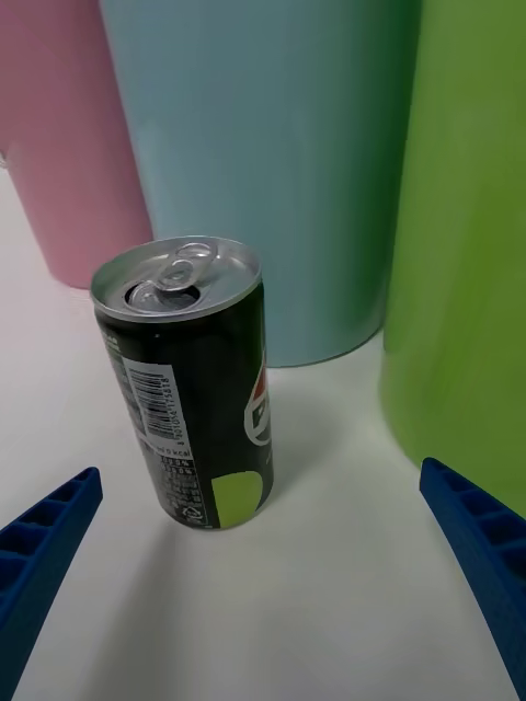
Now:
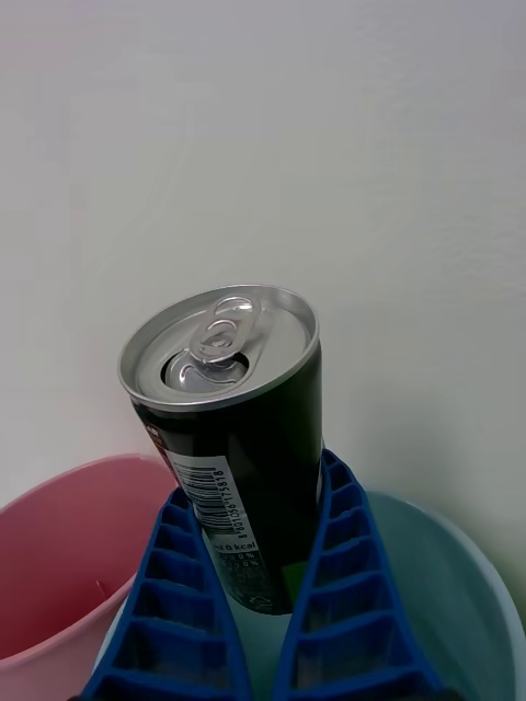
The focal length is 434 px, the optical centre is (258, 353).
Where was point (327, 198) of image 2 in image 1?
out of view
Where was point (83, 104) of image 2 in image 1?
out of view
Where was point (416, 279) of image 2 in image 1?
out of view
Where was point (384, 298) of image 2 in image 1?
out of view
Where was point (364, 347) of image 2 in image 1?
out of view
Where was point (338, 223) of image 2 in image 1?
out of view
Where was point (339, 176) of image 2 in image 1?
out of view
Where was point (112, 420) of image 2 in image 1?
out of view
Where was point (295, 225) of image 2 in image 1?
out of view
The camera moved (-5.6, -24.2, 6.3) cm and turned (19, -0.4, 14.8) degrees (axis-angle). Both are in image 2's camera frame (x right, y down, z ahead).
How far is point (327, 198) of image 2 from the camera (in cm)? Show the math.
Match in image 1: out of view, so can't triangulate
Estimated depth ≈ 18.5 cm
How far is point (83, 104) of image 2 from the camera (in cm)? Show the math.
Match in image 1: out of view, so can't triangulate
Estimated depth ≈ 22.7 cm
